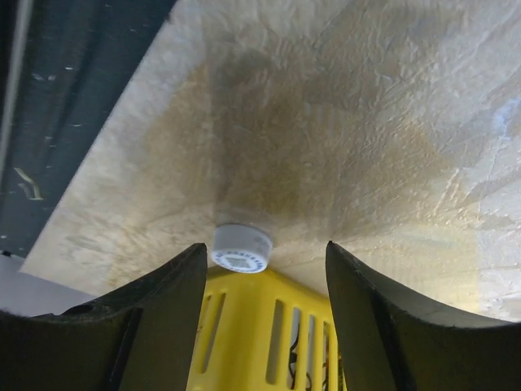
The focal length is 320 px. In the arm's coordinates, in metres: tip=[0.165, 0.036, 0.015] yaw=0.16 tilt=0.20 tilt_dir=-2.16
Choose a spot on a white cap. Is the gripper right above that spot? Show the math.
White cap: pixel (241, 250)
Going straight down, the gripper lands at: (266, 222)
Offset right in the image ≈ -0.010 m
Offset up in the image ≈ -0.004 m
Image right, in the arm's axes = (cos(yaw), sin(yaw)) = (cos(0.16), sin(0.16)) = (0.987, 0.159)
Image up, in the arm's axes = (-sin(yaw), cos(yaw)) = (-0.159, 0.987)
Move = offset right · image right + offset up · image up = -0.010 · (0.987, 0.159) + (-0.004) · (-0.159, 0.987) = (-0.009, -0.006) m
Goal = tip + move = (0.165, 0.036) + (-0.009, -0.006) = (0.156, 0.030) m
Distance to move = √((-0.009)² + (-0.006)²) = 0.011 m
Lined up (within 0.02 m)? 0.011 < 0.02, so yes
